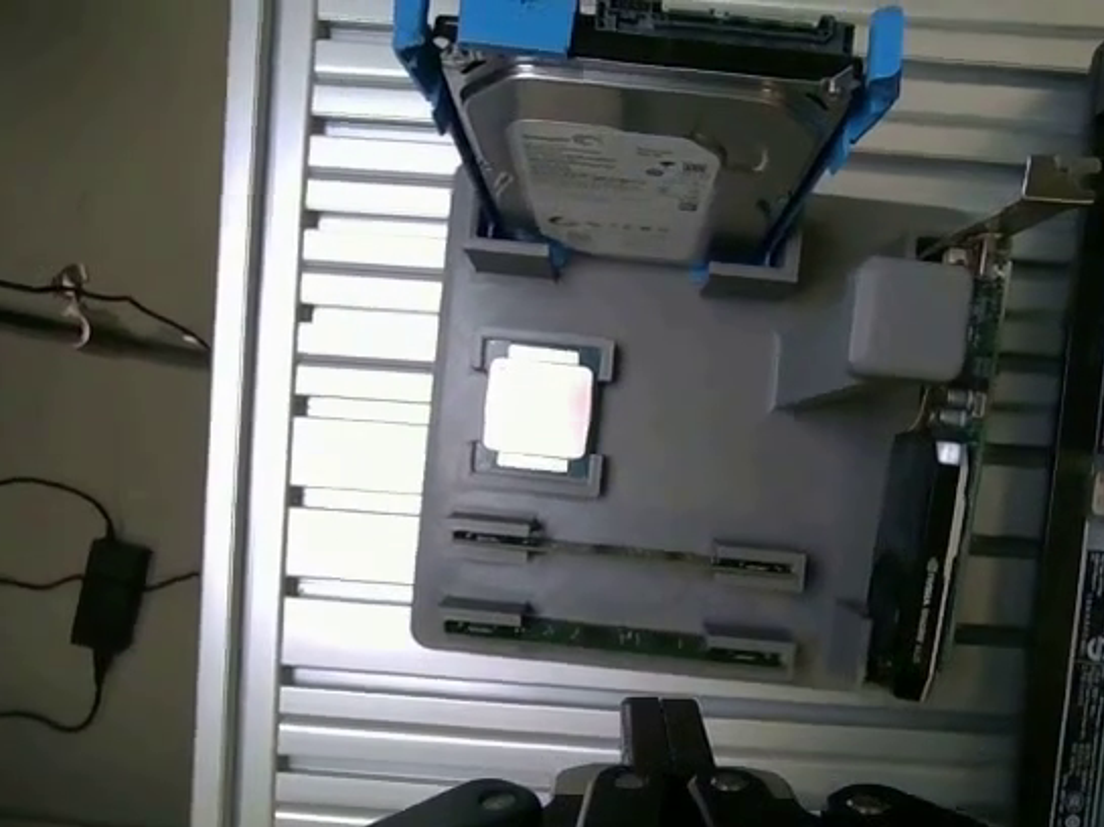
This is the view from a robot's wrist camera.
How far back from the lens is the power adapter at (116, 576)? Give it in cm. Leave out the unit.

121.9

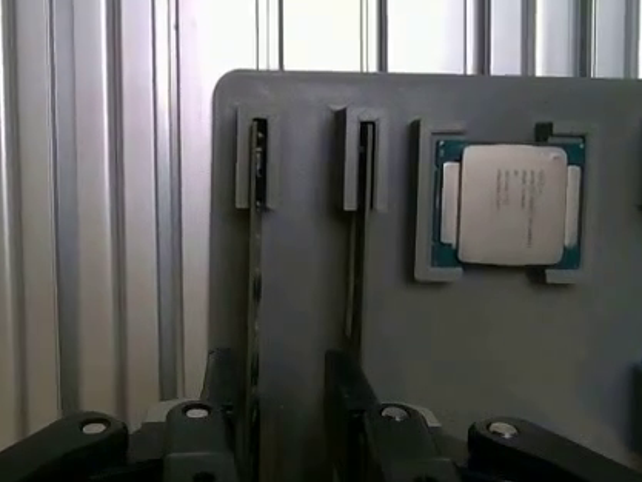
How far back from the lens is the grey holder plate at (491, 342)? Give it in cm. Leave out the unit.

22.8

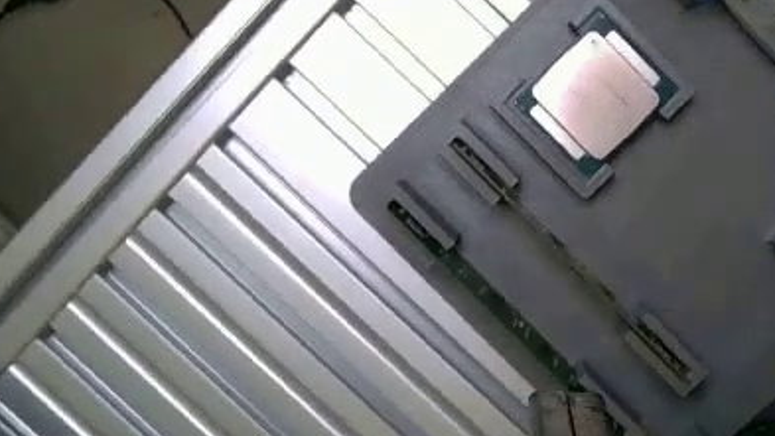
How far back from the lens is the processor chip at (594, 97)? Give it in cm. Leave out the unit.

31.8

